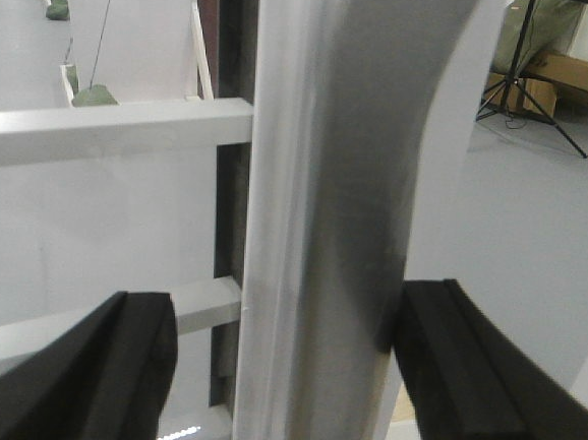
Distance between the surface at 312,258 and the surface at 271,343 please 3.0 centimeters.
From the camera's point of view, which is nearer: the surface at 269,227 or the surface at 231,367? The surface at 269,227.
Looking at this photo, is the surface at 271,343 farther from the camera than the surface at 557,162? No.
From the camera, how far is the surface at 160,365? 10.1 centimeters.
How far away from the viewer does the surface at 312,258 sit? 11.0 centimeters.
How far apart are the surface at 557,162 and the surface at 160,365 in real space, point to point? 293.3 centimeters.
